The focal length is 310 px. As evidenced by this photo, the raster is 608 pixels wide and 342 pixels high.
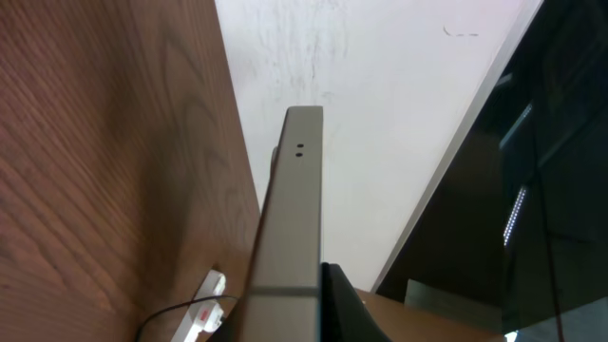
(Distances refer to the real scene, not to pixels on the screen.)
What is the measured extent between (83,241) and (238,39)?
12.76 inches

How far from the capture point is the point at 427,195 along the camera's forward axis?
58.5 centimetres

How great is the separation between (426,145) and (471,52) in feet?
0.54

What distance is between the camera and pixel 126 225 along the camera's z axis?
1.220 ft

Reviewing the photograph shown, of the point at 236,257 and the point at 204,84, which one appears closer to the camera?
the point at 204,84

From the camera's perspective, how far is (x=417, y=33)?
361 millimetres

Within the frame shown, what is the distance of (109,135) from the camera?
313 mm

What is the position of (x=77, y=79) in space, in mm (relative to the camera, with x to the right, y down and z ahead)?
(-197, -79, 263)

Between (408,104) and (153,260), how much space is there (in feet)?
1.42

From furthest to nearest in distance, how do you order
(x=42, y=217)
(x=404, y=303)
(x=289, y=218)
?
(x=404, y=303) → (x=42, y=217) → (x=289, y=218)

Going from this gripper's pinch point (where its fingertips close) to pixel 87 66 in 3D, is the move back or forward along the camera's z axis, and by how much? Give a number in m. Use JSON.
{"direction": "forward", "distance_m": 0.174}

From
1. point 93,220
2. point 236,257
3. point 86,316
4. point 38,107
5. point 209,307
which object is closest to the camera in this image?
point 38,107

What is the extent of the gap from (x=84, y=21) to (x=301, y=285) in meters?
0.30

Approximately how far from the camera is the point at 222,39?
45.4cm

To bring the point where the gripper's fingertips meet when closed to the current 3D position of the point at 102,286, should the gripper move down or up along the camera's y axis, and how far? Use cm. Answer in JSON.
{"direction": "down", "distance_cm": 10.2}

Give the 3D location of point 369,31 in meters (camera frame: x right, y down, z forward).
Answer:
(0.077, -0.171, 0.378)

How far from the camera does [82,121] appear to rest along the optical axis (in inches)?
10.96

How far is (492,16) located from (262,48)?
0.29m

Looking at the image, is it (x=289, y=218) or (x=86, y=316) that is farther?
(x=86, y=316)

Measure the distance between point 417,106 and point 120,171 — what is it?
0.39m

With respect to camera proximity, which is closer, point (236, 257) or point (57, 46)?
point (57, 46)

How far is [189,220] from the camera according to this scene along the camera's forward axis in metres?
0.51

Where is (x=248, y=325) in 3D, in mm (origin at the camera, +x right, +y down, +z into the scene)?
(-11, 30, 61)

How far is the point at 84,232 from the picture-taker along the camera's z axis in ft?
1.03

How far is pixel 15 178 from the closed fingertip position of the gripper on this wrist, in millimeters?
270

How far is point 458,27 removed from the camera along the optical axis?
341mm

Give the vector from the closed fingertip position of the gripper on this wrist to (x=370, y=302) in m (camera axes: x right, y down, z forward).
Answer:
(0.205, 0.386, 0.889)
